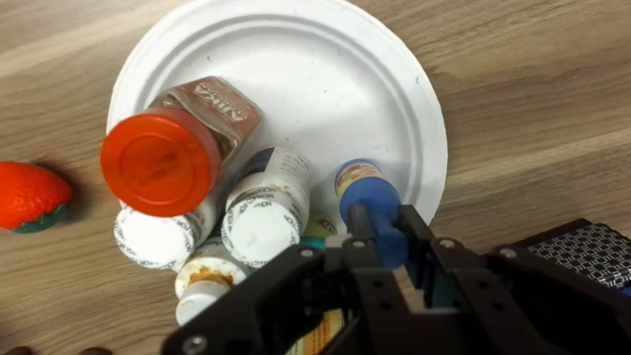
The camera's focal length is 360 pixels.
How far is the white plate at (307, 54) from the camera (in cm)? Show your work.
True size ≈ 19.3 cm
Opposite edges: (146, 34), (447, 155)
Apparent size = √((447 − 146)² + (155 − 34)²) = 324 px
Depth = focal length × true size / apparent size = 360 × 19.3 / 324 = 21.4 cm
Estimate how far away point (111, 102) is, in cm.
22.2
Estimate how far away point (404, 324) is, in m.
0.082
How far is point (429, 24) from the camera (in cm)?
22.2
